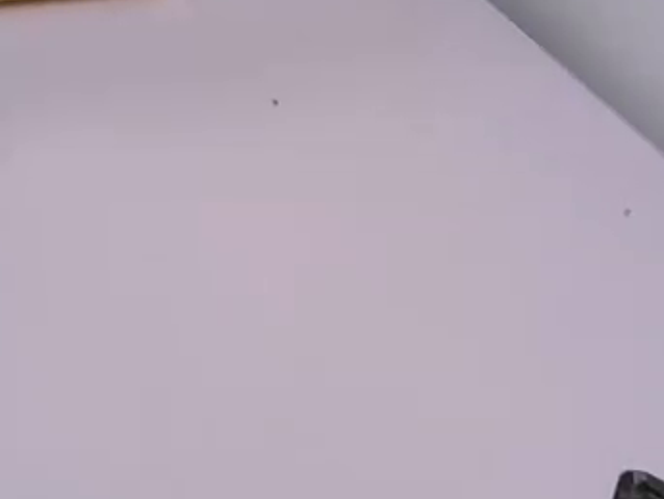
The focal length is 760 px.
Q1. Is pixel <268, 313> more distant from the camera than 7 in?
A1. yep

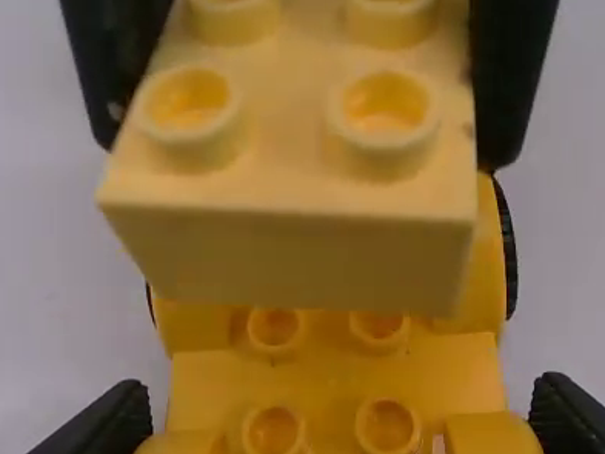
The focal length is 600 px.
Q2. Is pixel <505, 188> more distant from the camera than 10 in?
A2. nope

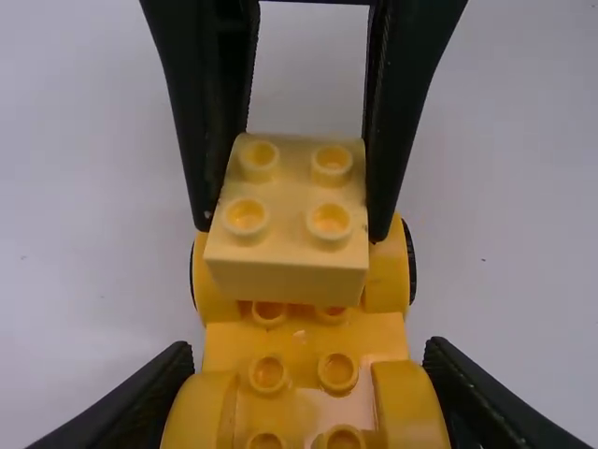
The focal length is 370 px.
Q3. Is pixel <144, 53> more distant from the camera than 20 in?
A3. nope

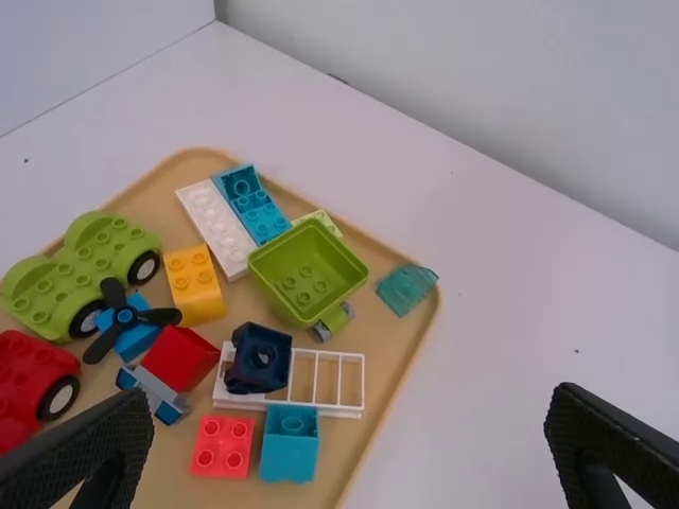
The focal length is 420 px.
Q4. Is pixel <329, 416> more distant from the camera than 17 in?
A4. nope

